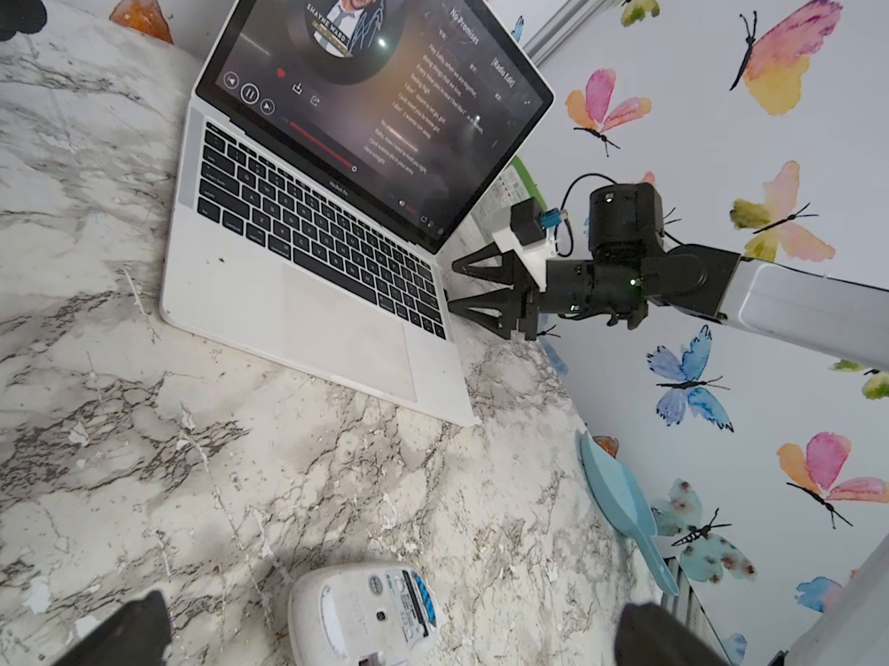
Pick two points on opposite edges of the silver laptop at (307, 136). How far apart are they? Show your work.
Physical size ≈ 30.6 cm
Endpoints: (189, 108), (491, 181)
Size in the image = √((491 − 189)² + (181 − 108)²) = 311 px
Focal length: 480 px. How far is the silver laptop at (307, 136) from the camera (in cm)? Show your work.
Depth = focal length × physical size ÷ size in the image = 480 × 30.6 ÷ 311 = 47.2 cm
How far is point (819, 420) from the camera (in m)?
0.62
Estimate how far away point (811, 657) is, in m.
0.39
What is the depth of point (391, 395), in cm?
40.1
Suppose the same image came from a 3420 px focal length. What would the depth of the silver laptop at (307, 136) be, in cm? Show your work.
Depth = focal length × physical size ÷ size in the image = 3420 × 30.6 ÷ 311 = 336.5 cm
